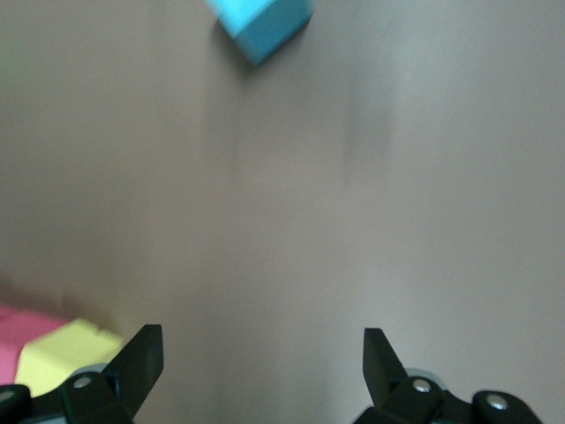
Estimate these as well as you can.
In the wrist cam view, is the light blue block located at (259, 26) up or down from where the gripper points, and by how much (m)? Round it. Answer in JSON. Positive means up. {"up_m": 0.20}
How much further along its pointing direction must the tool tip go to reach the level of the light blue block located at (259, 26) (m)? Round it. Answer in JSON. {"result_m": 0.11}
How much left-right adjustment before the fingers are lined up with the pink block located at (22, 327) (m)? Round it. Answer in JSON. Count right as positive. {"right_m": -0.26}
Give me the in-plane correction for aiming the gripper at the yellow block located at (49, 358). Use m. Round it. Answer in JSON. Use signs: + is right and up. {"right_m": -0.21, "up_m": -0.08}
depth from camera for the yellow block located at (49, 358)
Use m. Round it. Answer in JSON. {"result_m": 0.31}
